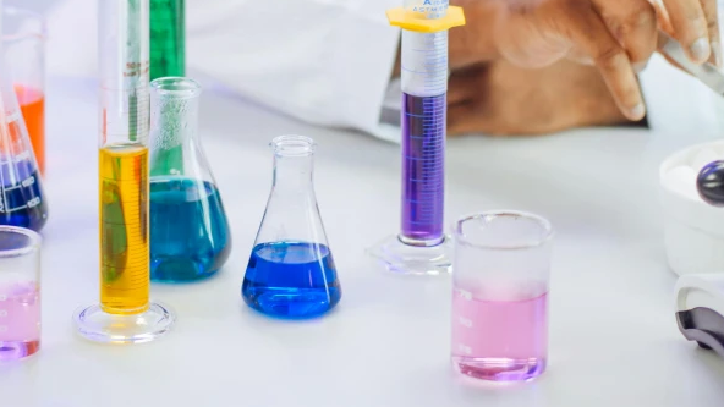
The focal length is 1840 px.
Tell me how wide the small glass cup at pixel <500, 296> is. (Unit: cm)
4.4 cm
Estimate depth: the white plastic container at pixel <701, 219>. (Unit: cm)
94.2 cm
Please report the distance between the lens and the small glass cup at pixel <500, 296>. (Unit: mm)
847 mm
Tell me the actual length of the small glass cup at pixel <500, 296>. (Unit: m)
0.079 m
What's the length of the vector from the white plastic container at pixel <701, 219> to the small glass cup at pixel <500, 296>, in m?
0.149 m
